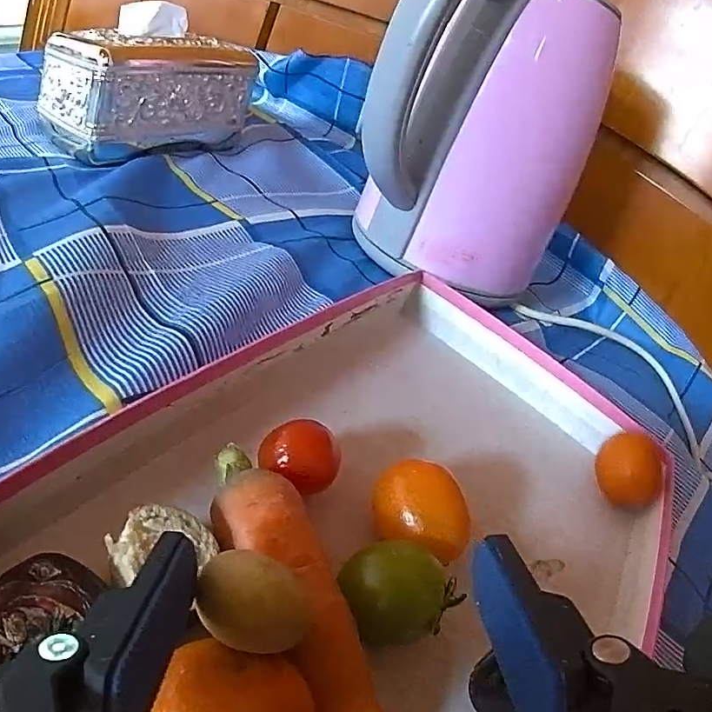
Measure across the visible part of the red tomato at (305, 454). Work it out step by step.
Actual span ≈ 2.8 cm
Edges: (271, 431), (336, 476)
Apparent span = √((336 − 271)² + (476 − 431)²) = 79 px
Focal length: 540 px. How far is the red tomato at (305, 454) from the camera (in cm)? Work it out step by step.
Depth = focal length × actual span ÷ apparent span = 540 × 2.8 ÷ 79 = 19.1 cm
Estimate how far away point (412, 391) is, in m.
0.264
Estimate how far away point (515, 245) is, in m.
0.333
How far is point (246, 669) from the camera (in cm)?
11.2
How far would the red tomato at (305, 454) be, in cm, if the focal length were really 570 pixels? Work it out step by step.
Depth = focal length × actual span ÷ apparent span = 570 × 2.8 ÷ 79 = 20.2 cm
